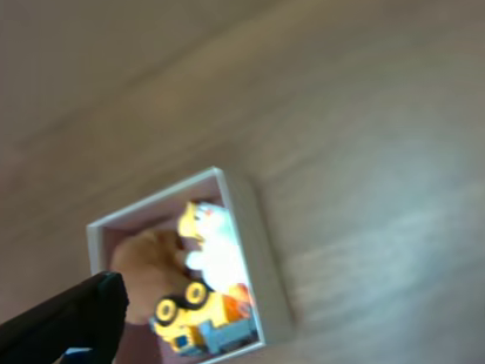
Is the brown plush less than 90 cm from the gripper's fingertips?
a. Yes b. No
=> a
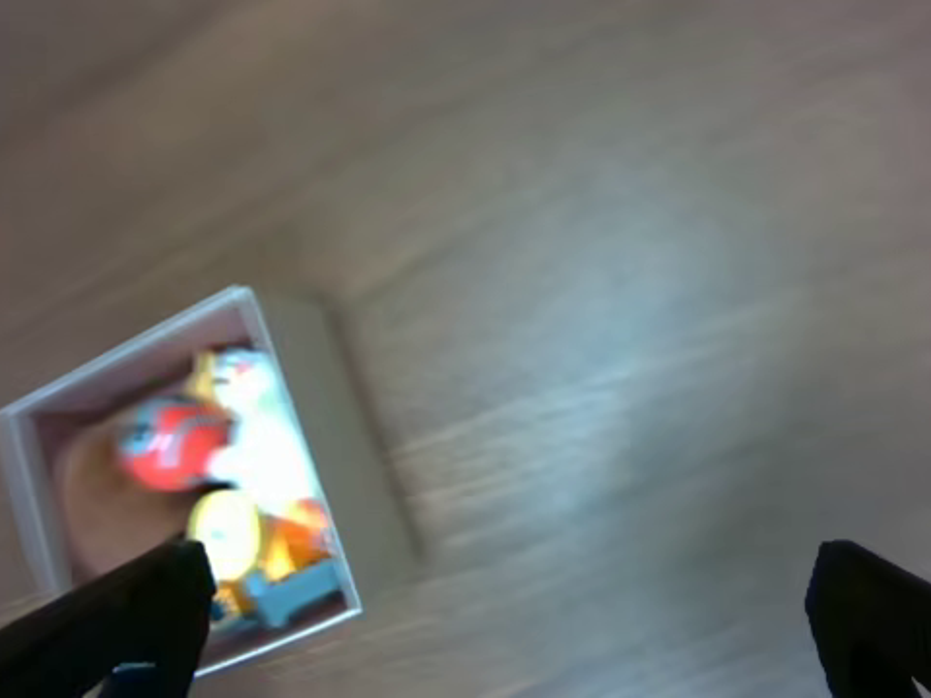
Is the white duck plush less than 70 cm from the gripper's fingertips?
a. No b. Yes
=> b
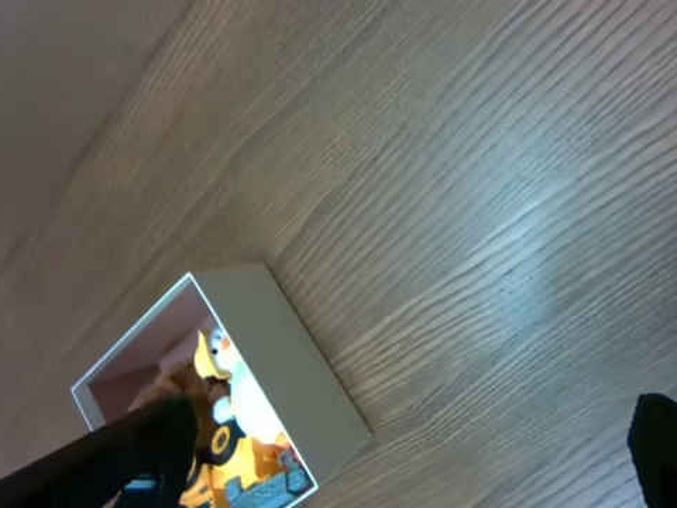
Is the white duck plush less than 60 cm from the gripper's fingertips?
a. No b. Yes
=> b
